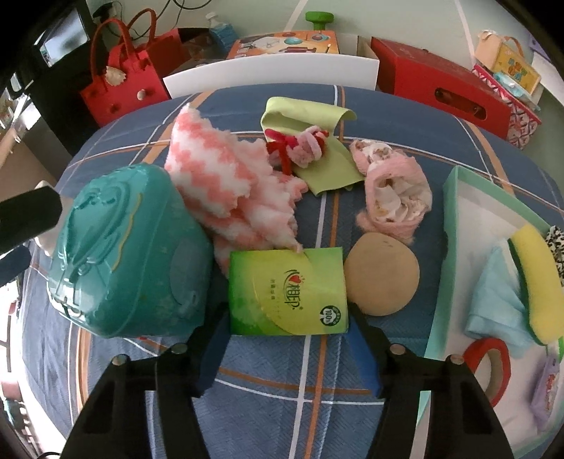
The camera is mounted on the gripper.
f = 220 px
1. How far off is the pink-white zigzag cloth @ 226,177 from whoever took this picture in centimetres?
Approximately 10.6 centimetres
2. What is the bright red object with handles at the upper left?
A red handbag
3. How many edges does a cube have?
A cube has twelve edges.
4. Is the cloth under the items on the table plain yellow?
No, the cloth is dark blue with orange and white stripes.
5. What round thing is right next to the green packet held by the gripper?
A tan round puff
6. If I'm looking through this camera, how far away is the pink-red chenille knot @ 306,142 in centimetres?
Approximately 14.2 centimetres
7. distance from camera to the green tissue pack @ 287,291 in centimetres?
Approximately 10.9 centimetres
